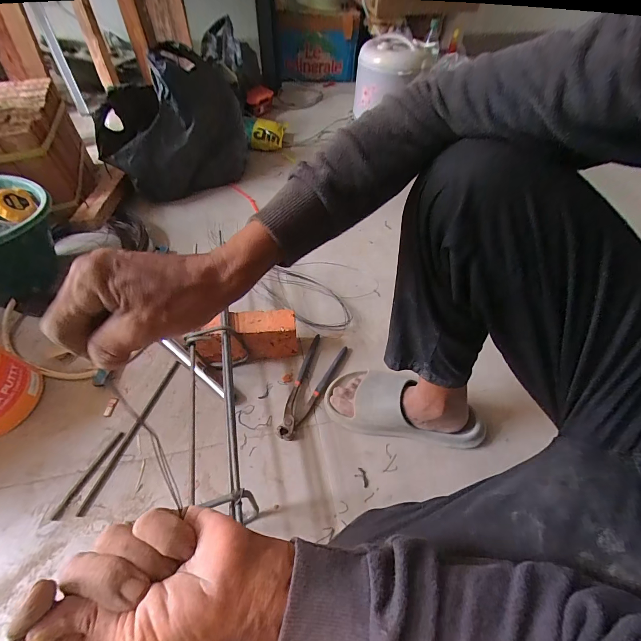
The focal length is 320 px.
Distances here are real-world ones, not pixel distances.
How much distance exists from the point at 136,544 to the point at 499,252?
0.335 meters

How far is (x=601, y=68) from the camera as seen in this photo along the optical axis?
7.36 inches

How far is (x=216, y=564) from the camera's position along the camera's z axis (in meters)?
0.196

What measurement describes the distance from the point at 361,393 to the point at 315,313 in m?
0.266

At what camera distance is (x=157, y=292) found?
21.2cm

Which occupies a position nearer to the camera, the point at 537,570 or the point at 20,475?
the point at 537,570

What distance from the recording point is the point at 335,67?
1.308m

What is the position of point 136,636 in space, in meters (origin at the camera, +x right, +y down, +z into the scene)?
(-0.098, 0.168, 0.171)

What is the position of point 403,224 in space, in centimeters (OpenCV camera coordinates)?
(8.3, -9.6, 32.2)

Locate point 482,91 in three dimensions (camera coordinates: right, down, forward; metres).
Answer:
(0.114, -0.161, 0.227)

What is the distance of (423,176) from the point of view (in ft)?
0.903

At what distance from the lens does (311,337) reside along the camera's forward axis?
68.9 centimetres

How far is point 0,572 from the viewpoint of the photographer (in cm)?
44.6

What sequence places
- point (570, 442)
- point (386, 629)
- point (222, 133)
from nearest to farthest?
point (386, 629) → point (570, 442) → point (222, 133)

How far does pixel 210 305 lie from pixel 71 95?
5.267 feet

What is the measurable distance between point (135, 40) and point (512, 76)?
1.519 m

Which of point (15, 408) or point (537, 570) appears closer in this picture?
point (537, 570)

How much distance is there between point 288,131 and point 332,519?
124.1cm

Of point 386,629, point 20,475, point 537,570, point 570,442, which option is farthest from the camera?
point 20,475

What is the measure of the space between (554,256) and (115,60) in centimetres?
197.2

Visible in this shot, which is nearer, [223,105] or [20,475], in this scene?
[20,475]

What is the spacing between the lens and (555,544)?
10.81 inches

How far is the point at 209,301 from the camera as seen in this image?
8.87 inches
